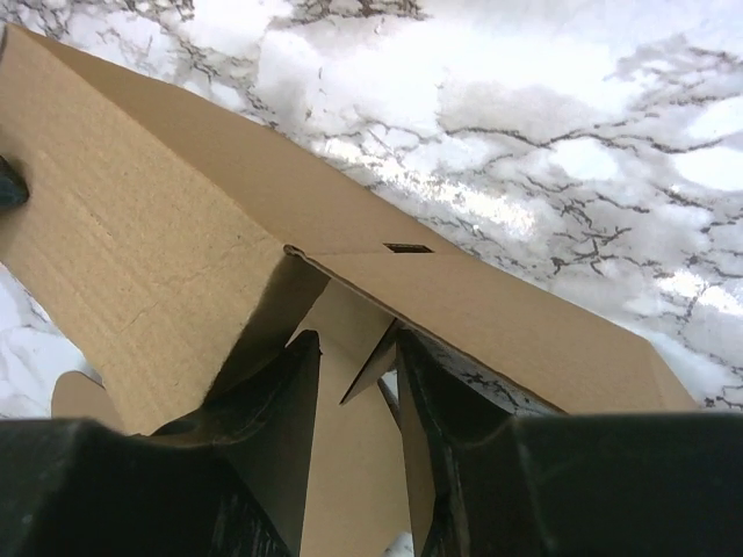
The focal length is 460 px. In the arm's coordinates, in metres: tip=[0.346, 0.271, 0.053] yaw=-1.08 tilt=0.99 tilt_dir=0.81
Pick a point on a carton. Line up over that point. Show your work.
Carton: pixel (181, 238)
Spot straight below the gripper: (356, 341)
Offset right in the image ≈ -0.006 m
Offset up in the image ≈ 0.026 m
Image right, in the arm's axes = (cos(yaw), sin(yaw)) = (cos(-1.08), sin(-1.08)) = (0.471, -0.882)
Image up, in the arm's axes = (-sin(yaw), cos(yaw)) = (0.882, 0.471)
Move = offset right × image right + offset up × image up = -0.006 × (0.471, -0.882) + 0.026 × (0.882, 0.471) = (0.020, 0.018) m
Goal = tip + move = (0.346, 0.271) + (0.020, 0.018) = (0.366, 0.289) m
Length of the move = √(0.020² + 0.018²) = 0.027 m
Already lined up (within 0.02 m)? 0.027 ≥ 0.02, so no
